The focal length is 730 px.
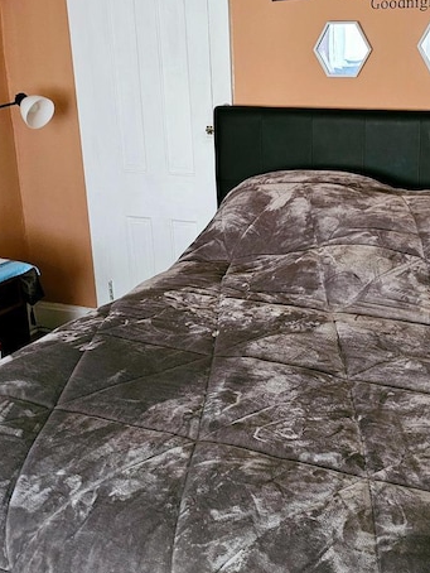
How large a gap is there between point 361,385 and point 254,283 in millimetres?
748

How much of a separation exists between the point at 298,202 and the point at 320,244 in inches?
9.3

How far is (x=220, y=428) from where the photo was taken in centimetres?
150

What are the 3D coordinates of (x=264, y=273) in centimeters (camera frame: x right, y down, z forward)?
(16, -4, 236)

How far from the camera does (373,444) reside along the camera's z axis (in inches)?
55.4

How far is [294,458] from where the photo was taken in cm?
138

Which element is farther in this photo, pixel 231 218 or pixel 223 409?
pixel 231 218

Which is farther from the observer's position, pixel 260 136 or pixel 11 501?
pixel 260 136

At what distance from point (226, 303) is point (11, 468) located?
90 cm

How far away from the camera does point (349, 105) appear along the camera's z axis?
9.46 feet

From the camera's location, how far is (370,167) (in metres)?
2.83

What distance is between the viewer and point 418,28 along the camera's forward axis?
2.67m

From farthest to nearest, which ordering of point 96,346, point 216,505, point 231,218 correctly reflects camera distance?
1. point 231,218
2. point 96,346
3. point 216,505

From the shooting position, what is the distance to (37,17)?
3392mm

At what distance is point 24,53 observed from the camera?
3478 millimetres

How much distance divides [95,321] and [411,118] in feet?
4.74

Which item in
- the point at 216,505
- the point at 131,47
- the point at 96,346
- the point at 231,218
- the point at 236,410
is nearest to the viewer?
the point at 216,505

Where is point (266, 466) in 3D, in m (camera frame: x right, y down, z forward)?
(0.10, 0.33, 1.36)

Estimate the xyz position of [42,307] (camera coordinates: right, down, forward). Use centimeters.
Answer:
(-87, 10, 383)

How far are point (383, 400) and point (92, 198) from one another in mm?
2298

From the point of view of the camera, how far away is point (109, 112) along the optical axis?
3379 mm

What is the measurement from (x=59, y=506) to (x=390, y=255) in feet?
4.24

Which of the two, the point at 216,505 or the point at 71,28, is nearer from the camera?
the point at 216,505
